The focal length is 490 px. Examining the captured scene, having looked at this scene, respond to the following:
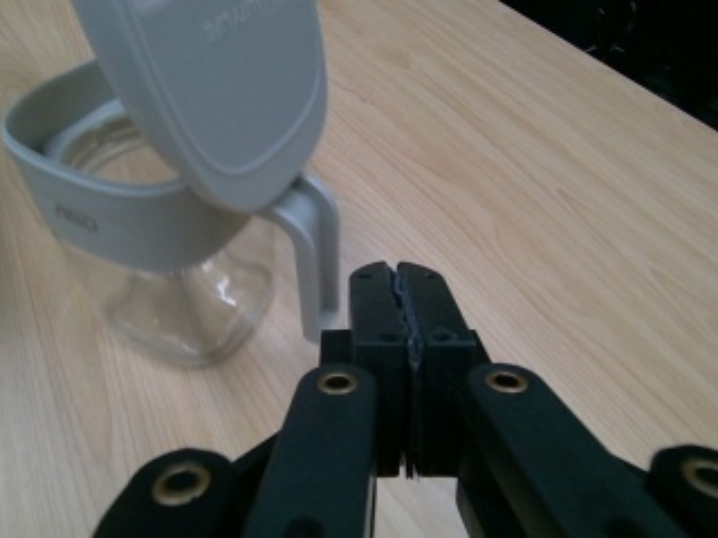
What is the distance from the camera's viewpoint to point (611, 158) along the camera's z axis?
0.36 metres

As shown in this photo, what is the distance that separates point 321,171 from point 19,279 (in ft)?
0.58

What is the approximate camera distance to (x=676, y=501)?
2.10 inches

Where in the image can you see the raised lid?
(214,90)

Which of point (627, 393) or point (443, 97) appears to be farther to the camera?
point (443, 97)

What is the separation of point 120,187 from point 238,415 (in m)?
0.11

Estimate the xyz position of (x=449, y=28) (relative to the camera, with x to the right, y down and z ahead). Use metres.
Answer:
(0.088, -0.235, 0.473)

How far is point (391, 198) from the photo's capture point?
30.5cm

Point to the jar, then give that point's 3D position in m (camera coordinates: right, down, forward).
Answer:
[180, 303], at (-0.087, 0.017, 0.237)

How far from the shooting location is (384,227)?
0.29 meters

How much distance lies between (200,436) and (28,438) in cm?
6.7

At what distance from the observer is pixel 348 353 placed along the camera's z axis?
0.293ft

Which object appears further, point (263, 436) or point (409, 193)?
point (409, 193)

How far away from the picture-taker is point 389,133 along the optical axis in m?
0.35

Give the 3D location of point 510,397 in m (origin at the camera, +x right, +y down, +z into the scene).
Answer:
(0.021, 0.018, 0.067)

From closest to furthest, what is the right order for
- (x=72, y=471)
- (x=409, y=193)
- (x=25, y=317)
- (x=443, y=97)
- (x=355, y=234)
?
(x=72, y=471)
(x=25, y=317)
(x=355, y=234)
(x=409, y=193)
(x=443, y=97)

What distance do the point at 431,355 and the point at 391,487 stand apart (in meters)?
0.14

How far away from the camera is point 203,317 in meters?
0.23

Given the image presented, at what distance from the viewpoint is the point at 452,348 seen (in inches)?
3.09
